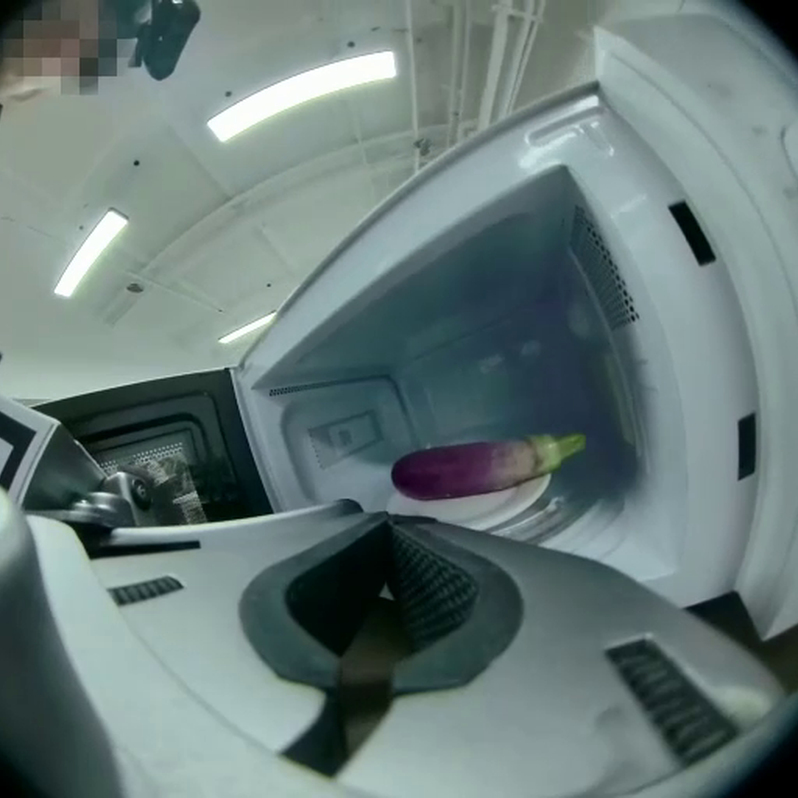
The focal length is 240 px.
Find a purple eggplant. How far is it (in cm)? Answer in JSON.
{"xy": [468, 469], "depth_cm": 17.9}
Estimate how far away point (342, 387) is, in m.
0.326
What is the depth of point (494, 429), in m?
0.352
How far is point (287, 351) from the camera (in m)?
0.171
